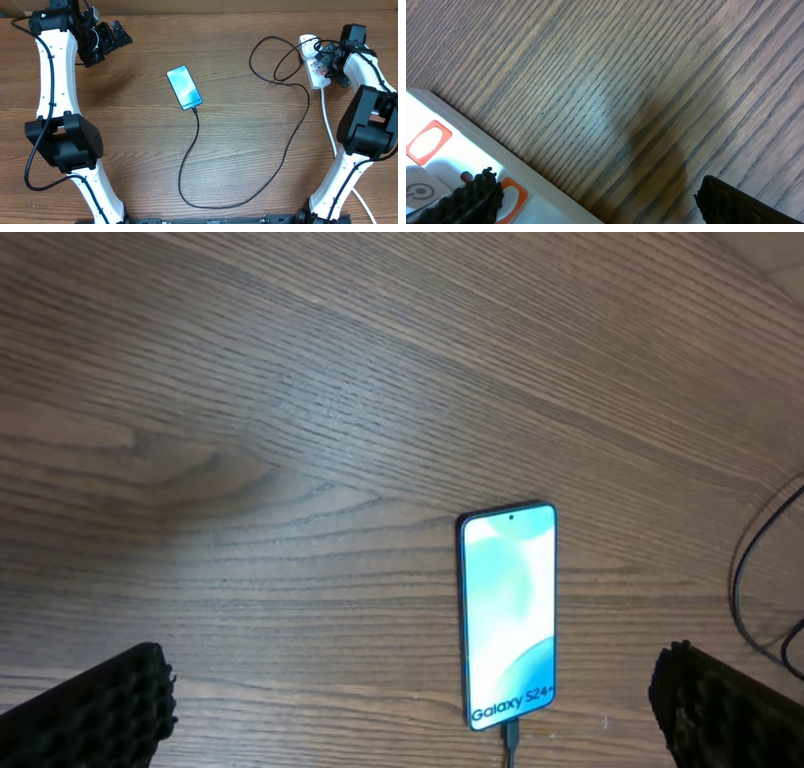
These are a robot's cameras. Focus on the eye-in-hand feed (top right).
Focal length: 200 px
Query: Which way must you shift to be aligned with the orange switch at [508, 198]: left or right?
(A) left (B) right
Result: (A)
